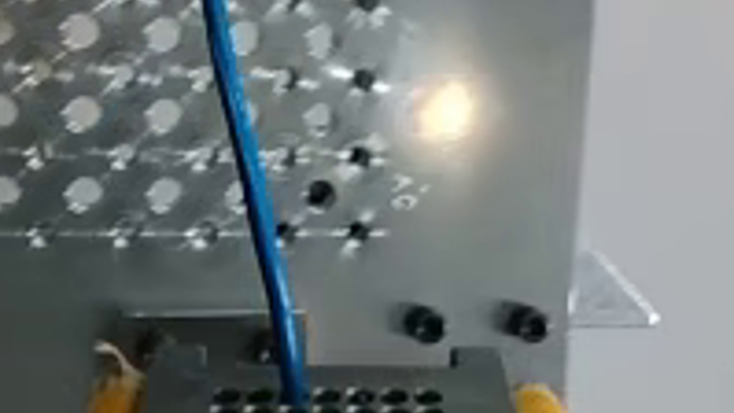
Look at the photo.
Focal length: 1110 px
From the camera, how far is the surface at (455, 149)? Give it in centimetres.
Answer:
29.4
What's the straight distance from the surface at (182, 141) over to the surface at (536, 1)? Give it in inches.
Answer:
3.9
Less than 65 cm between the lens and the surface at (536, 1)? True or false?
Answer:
true
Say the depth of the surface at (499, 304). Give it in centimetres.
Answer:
30.3
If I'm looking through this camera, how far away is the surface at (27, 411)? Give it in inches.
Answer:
11.0
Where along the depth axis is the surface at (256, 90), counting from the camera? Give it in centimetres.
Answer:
27.9
